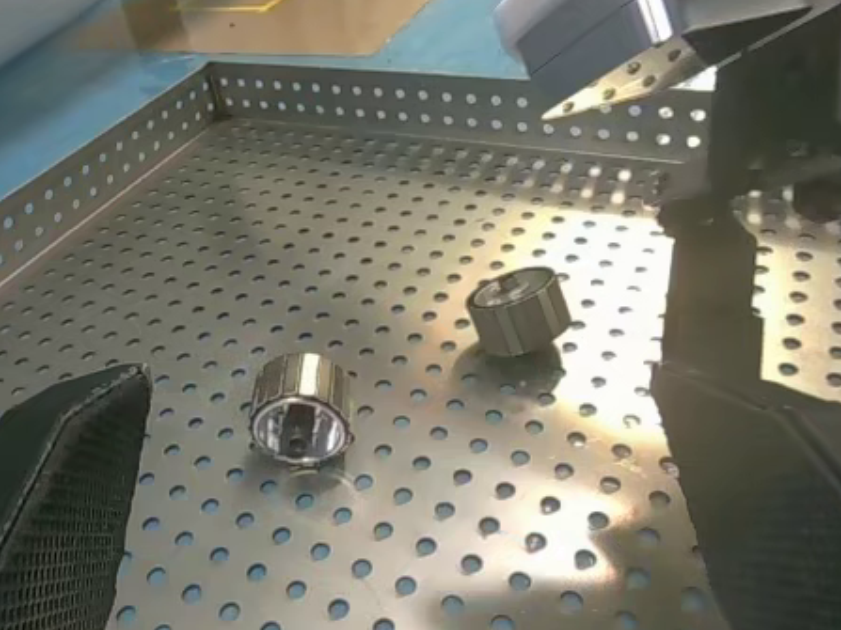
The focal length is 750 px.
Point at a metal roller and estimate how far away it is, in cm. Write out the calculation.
Position in the image: (518, 309)
Edge pixels: (476, 327), (563, 298)
Apparent size = √((563 - 476)² + (327 - 298)²) = 92 px
Physical size ≈ 3.3 cm
Distance = focal length × physical size / apparent size = 750 × 3.3 / 92 = 26.9 cm
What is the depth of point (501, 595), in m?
0.214
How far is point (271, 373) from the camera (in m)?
0.255
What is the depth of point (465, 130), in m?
0.414
